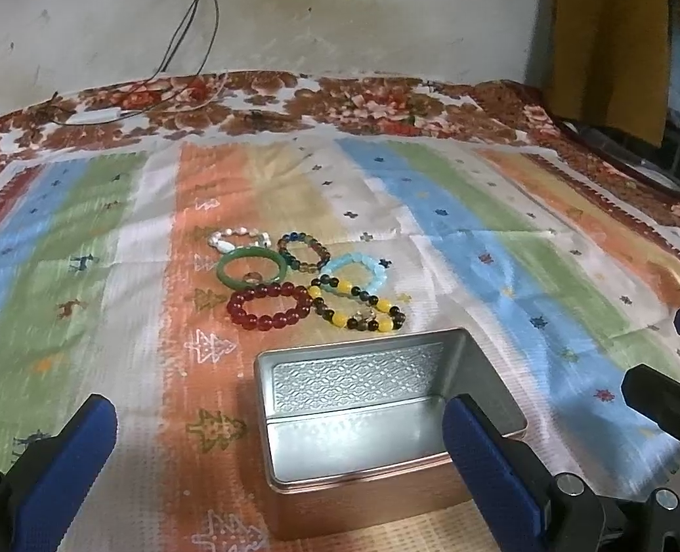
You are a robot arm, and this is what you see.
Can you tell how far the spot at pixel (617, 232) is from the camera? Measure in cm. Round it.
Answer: About 63 cm.
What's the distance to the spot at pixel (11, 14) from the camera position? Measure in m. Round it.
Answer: About 0.66 m.
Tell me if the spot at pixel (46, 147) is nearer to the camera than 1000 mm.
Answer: Yes.
